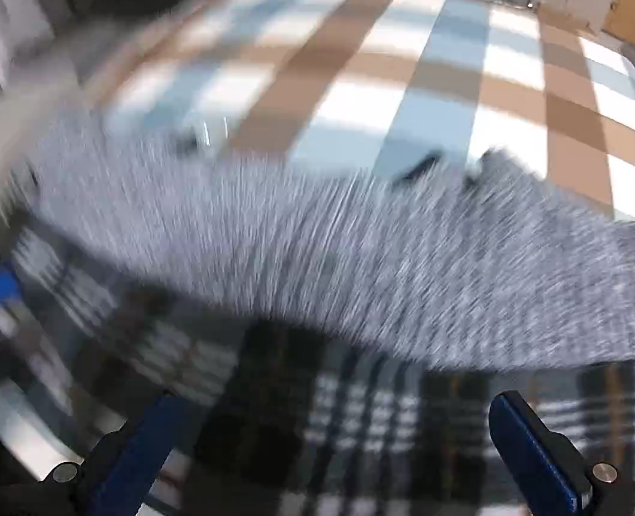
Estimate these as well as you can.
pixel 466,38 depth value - 12.8 inches
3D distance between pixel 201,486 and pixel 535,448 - 6.0 inches
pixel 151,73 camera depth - 14.6 inches
